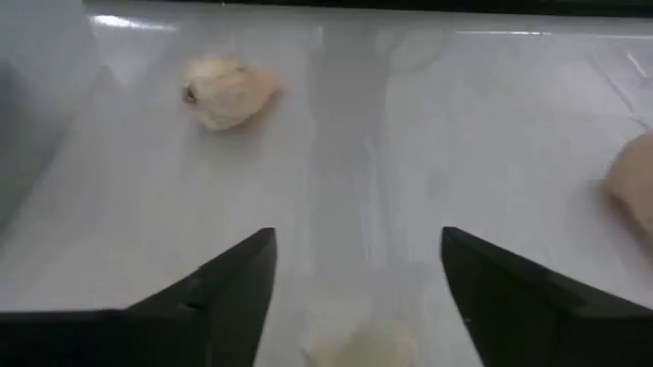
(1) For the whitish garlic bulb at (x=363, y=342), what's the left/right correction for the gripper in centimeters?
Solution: Right by 0.4cm.
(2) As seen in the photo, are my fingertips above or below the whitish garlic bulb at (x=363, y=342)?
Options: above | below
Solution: above
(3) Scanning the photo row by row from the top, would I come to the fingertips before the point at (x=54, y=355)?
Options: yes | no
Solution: yes
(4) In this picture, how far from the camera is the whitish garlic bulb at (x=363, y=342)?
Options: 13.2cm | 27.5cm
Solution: 13.2cm
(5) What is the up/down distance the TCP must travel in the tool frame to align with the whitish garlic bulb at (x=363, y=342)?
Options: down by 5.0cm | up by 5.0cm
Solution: down by 5.0cm
